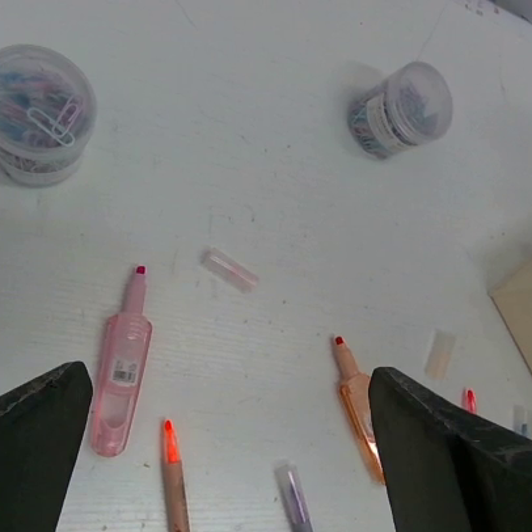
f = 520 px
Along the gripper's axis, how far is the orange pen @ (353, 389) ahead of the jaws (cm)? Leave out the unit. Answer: 11.8
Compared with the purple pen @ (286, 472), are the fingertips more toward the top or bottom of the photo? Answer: top
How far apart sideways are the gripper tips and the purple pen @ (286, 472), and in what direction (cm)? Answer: right by 3.3
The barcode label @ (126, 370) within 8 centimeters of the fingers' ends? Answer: nope
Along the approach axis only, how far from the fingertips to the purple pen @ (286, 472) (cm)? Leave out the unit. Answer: 6.1
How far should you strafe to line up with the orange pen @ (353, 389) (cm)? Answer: right by 8.3
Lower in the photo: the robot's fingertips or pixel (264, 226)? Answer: the robot's fingertips
